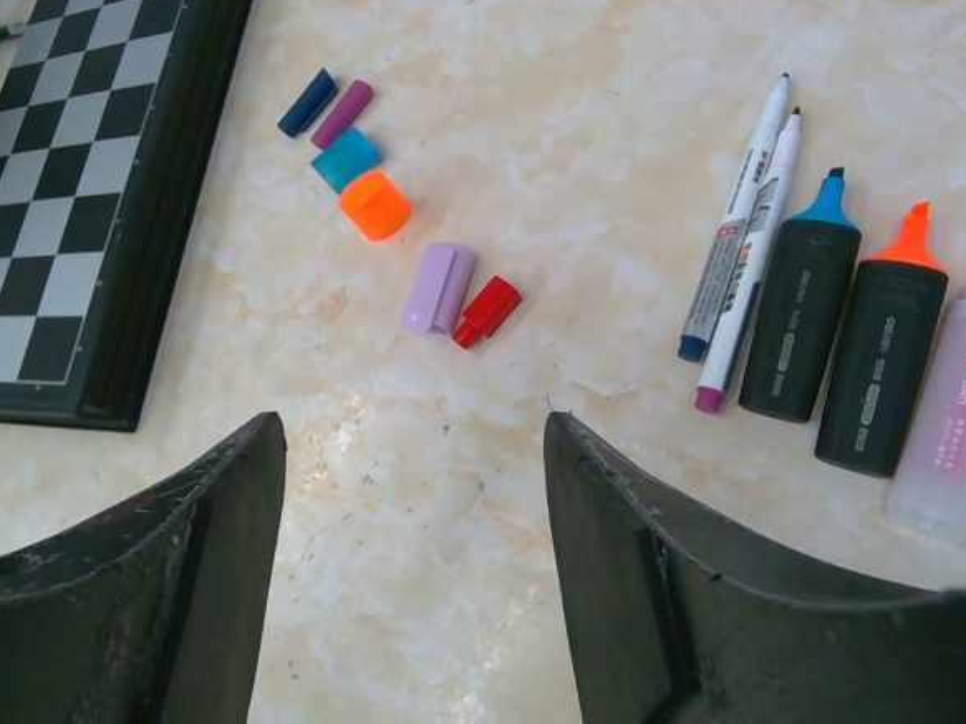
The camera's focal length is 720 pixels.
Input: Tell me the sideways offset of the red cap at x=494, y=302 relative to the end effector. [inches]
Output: Probably 1.2 in right.
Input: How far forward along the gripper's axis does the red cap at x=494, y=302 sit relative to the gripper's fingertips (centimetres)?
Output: 12.6 cm more.
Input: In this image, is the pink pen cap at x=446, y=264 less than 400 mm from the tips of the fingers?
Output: Yes
